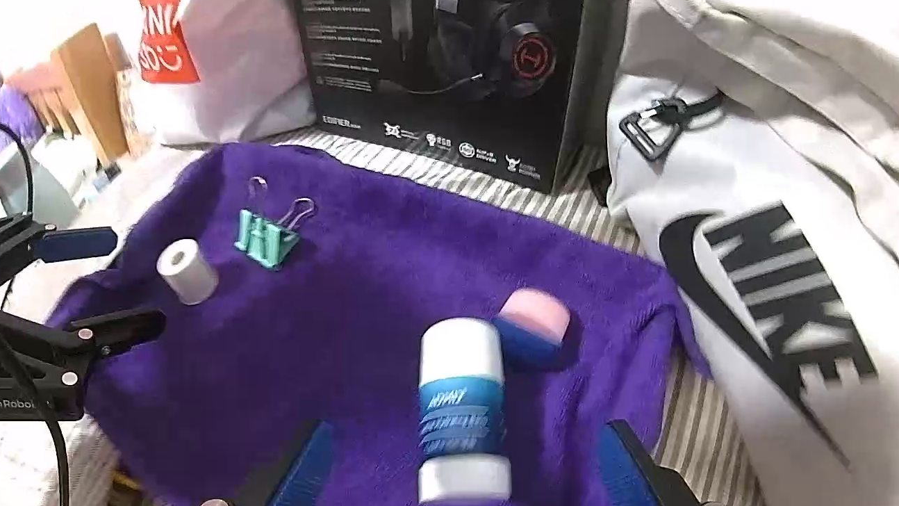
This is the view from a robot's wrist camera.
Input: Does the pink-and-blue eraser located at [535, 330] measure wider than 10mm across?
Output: yes
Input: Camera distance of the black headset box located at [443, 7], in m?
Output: 0.205m
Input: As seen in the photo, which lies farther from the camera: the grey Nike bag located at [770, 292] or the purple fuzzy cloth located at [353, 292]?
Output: the purple fuzzy cloth
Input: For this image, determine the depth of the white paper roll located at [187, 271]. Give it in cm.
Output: 21.5cm
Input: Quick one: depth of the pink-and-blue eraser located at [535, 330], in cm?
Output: 20.1cm
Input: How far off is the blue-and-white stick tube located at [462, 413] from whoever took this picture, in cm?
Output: 16.2cm
